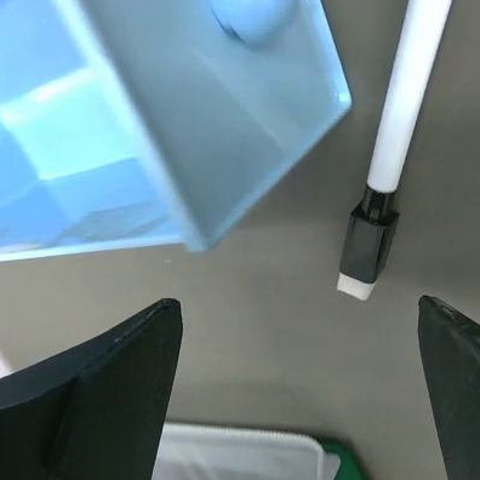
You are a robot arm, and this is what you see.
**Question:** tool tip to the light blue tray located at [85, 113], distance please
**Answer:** 11.9 centimeters.

